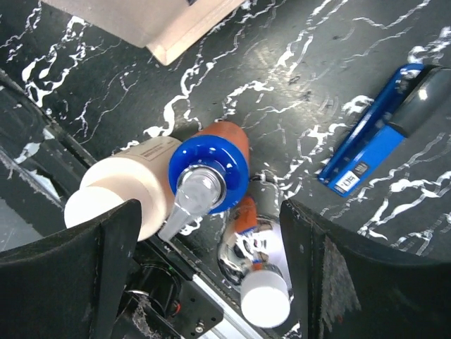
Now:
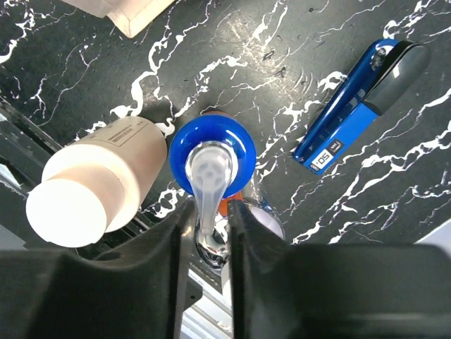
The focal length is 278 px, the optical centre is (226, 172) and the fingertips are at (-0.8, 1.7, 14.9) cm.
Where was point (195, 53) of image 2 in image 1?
[224, 78]
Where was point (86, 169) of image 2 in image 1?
[119, 179]
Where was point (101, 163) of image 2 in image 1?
[132, 175]
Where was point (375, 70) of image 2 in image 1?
[403, 94]
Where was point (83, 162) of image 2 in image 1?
[117, 173]
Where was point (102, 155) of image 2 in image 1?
[134, 167]
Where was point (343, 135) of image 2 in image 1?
[368, 158]
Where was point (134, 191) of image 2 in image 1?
[161, 203]
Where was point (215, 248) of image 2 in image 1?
[236, 264]
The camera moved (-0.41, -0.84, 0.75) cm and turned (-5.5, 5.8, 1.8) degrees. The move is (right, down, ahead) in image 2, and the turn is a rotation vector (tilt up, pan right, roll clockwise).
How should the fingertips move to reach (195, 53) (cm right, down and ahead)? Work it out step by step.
Same point in image 1: (224, 78)
Lens distortion: small
Without the rotation = (224, 78) rotated by (5.5, -5.8, -1.8) degrees = (192, 47)
Disparity in y = 47 − 53 = -6 px, too small to triangulate
Estimated depth ≈ 27.8 cm
Right of the camera = (x − centre x) × depth / focal length = (195 − 226) × 27.8 / 278 = -3.1 cm
Down from the camera = (y − centre y) × depth / focal length = (53 − 172) × 27.8 / 278 = -11.9 cm
From the fingertips = (right, down, depth) − fingertips = (-3.1, -11.9, 27.8) − (-0.8, 1.7, 14.9) = (-2.3, -13.6, 12.9) cm
Between the fingers? no
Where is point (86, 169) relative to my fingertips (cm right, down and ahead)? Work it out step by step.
Same point in image 1: (119, 179)
Lens distortion: small
Without the rotation = (119, 179) rotated by (5.5, -5.8, -1.8) degrees = (85, 156)
Disparity in y = 156 − 169 = -13 px
Pixels from centre = 156 − 172 = -16 px
Depth = (focal length × move down − pixels from centre × move ahead) / disparity = (278 × (-0.84) − (-16) × 0.75) / (-13) = (-233.52 − (-12)) / (-13) = -221.52 / (-13) = 17.0 cm
Right of the camera = (x − centre x) × depth / focal length = (86 − 226) × 17.0 / 278 = -8.6 cm
Down from the camera = (y − centre y) × depth / focal length = (169 − 172) × 17.0 / 278 = -0.2 cm
From the fingertips = (right, down, depth) − fingertips = (-8.6, -0.2, 17.0) − (-0.8, 1.7, 14.9) = (-7.8, -1.9, 2.1) cm
Between the fingers? no
